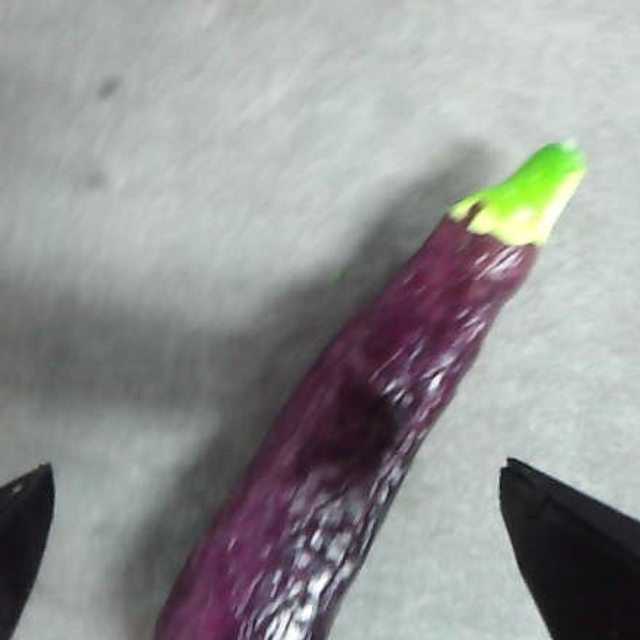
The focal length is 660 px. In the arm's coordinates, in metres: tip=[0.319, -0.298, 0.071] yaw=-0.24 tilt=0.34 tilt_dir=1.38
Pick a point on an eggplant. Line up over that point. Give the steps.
Eggplant: at (349, 468)
Spot straight below the gripper: (281, 457)
Error right in the picture ≈ 0.016 m
Error up in the picture ≈ -0.003 m
Picture right, in the arm's axes = (cos(yaw), sin(yaw)) = (cos(-0.24), sin(-0.24)) = (0.971, -0.238)
Picture up, in the arm's axes = (-sin(yaw), cos(yaw)) = (0.238, 0.971)
Move = error right × picture right + error up × picture up = 0.016 × (0.971, -0.238) + (-0.003) × (0.238, 0.971) = (0.015, -0.007) m
Goal = tip + move = (0.319, -0.298) + (0.015, -0.007) = (0.334, -0.305) m
Length of the move = √(0.015² + (-0.007)²) = 0.017 m
Lined up already (within 0.02 m)? 0.017 < 0.02, so yes
